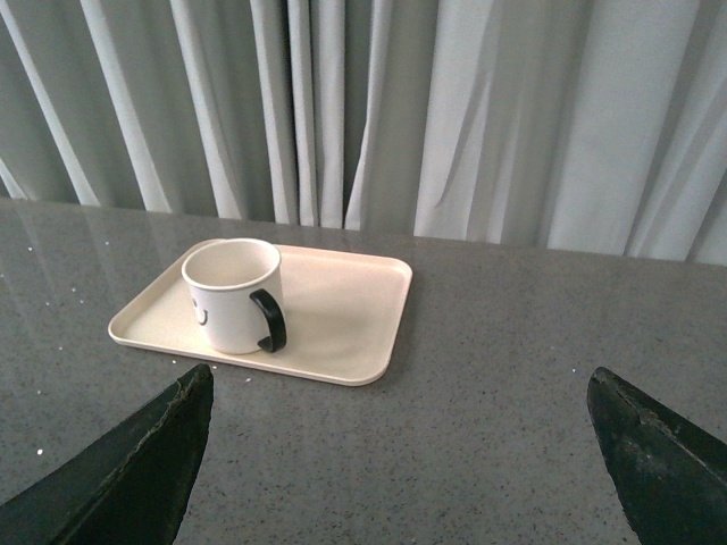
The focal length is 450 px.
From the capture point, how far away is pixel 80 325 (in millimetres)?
503

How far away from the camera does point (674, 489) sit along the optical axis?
0.075 m

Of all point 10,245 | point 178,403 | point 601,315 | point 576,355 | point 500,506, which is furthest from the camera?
point 10,245

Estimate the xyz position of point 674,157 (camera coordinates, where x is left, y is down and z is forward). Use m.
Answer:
(-0.364, -0.142, 0.525)

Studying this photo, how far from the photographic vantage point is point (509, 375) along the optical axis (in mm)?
431

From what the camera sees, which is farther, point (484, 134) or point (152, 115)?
point (152, 115)

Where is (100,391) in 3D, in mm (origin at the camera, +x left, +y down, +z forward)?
(245, 106, 418)

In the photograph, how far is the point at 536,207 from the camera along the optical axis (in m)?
0.634

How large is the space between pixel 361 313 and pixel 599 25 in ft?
1.333

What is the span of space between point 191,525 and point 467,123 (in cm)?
49.8

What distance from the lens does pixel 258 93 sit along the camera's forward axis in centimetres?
63.4

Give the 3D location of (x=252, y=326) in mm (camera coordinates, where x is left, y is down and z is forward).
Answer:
(105, 46, 430)

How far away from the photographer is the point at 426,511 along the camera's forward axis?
0.317 m

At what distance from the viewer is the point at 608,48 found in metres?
0.487

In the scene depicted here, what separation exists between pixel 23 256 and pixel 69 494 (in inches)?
28.82

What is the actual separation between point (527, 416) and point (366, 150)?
0.399 m

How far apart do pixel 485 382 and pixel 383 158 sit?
35.6 cm

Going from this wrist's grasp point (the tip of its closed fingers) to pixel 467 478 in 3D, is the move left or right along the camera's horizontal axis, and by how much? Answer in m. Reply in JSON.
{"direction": "right", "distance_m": 0.070}

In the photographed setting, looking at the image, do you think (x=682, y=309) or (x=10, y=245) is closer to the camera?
(x=682, y=309)

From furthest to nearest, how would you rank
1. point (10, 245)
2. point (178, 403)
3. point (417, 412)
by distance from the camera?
point (10, 245) > point (417, 412) > point (178, 403)

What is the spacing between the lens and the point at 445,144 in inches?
22.80

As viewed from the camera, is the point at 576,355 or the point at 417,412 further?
the point at 576,355

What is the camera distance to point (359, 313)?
0.517m

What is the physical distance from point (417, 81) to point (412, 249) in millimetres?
223

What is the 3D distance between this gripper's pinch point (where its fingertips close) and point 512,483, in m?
0.288

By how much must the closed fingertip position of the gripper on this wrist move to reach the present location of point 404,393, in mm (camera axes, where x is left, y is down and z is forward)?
(-29, 83, 311)

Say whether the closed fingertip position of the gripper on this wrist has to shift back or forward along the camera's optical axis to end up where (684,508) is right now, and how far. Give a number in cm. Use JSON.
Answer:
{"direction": "back", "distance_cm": 2.7}
